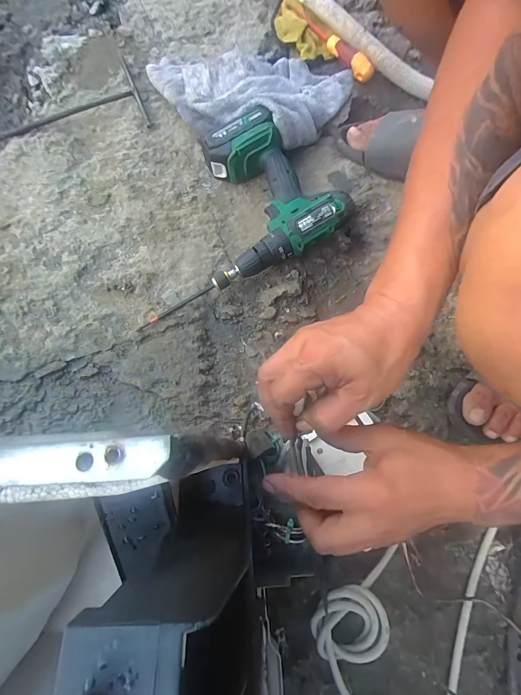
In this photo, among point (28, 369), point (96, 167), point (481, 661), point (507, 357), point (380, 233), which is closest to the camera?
point (507, 357)

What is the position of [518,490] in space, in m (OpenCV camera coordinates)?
(0.189, 0.105, 0.235)

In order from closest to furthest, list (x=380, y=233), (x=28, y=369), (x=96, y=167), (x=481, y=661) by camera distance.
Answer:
(x=481, y=661), (x=28, y=369), (x=380, y=233), (x=96, y=167)

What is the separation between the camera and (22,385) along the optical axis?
45.4 centimetres

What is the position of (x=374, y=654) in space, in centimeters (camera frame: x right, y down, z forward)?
(12.0, 32.3, 33.7)

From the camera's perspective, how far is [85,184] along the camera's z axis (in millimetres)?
556

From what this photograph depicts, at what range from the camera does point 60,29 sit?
2.946 ft

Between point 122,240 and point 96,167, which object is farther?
point 96,167

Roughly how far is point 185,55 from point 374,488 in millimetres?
816

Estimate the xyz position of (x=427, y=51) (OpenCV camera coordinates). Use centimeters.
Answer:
(17.1, -30.3, 32.8)

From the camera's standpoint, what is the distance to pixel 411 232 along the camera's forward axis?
0.24 m

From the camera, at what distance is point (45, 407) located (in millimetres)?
452

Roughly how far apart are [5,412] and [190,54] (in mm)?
727

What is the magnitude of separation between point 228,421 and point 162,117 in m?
0.57

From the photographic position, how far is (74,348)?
466 mm

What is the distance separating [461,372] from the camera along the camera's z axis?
17.71 inches

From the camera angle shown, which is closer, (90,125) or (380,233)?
(380,233)

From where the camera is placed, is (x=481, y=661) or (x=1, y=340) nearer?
(x=481, y=661)

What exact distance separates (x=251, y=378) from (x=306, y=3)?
72.0cm

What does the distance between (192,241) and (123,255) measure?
0.11 m

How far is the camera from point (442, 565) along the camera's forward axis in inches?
15.00

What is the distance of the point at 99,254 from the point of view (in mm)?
510

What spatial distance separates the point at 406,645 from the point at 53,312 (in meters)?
0.63
